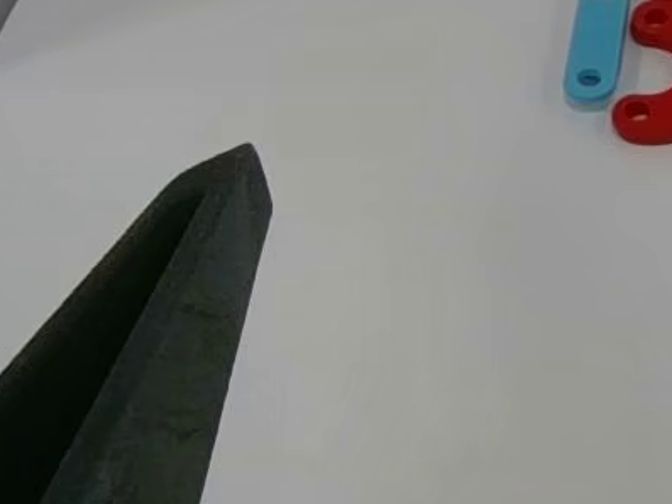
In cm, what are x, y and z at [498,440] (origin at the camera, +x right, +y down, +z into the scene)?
(5.1, 5.8, 33.6)

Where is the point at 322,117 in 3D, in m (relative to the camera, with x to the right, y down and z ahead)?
(-0.003, -0.052, 0.433)

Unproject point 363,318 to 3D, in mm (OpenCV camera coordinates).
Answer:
(11, 22, 375)

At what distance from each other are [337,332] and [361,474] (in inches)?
2.06

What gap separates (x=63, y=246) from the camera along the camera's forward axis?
42.9 centimetres

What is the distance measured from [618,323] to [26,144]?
0.25m

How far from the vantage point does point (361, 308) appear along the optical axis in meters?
0.38

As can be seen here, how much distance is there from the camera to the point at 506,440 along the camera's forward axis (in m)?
0.34

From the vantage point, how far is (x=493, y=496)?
326mm

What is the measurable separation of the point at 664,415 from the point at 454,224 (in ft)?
0.34

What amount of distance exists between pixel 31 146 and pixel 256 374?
0.15 meters

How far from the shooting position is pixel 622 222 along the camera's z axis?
1.204 ft

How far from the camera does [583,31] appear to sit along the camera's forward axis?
408mm

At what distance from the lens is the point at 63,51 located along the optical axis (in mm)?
494

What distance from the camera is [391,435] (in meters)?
0.35

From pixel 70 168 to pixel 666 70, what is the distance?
230 mm

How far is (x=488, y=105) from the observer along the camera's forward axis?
0.41m
